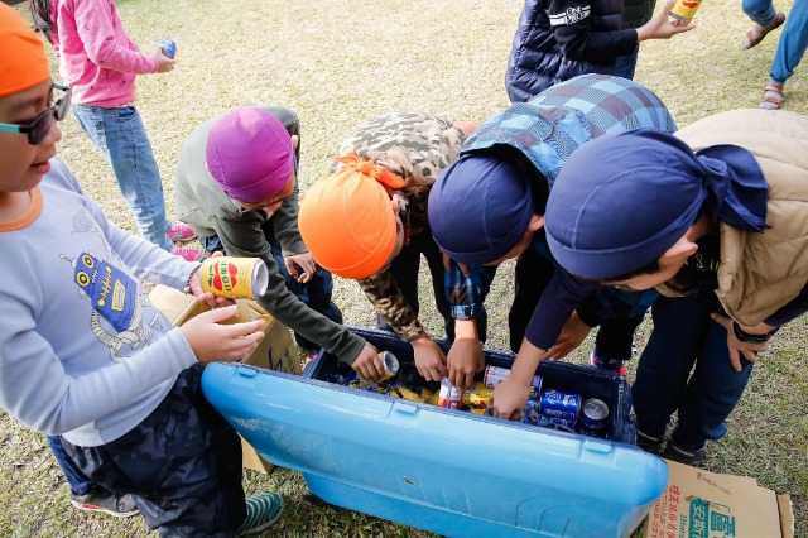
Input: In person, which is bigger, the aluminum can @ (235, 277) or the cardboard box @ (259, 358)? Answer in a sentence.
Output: The cardboard box comes out bigger.
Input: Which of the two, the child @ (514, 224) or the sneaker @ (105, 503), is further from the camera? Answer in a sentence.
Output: The farther one is the sneaker.
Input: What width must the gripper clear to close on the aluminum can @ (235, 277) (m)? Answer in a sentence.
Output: That'd be about 0.07 m.
